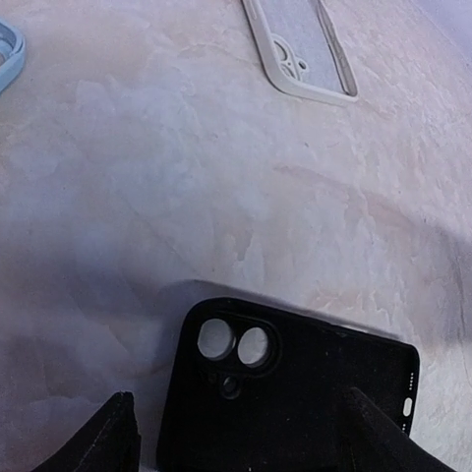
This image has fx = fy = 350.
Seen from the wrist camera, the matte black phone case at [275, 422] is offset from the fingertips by 0.017 m to the right.
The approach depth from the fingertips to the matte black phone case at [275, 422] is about 0.021 m.
